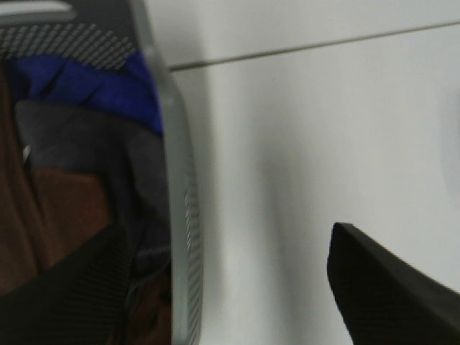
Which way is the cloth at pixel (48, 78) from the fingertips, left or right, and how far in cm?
left 18.1 cm
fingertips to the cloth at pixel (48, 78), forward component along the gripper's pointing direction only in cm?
about 27.2 cm
